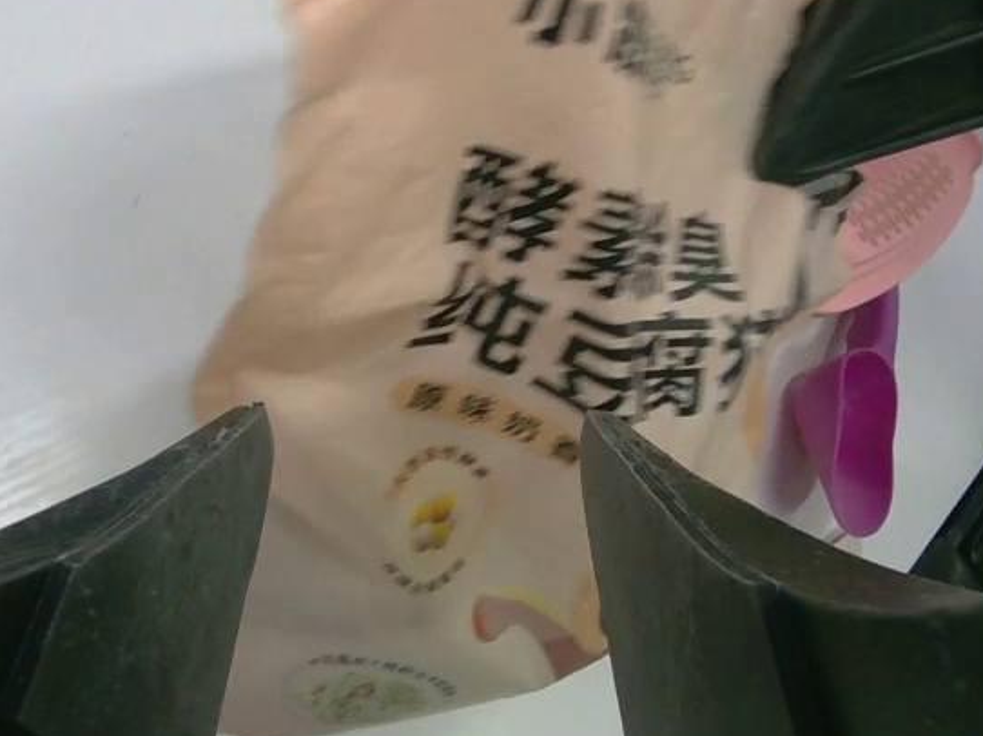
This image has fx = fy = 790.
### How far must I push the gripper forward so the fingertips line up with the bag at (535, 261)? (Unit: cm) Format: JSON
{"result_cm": 3.5}

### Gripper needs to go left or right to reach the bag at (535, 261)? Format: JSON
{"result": "right"}

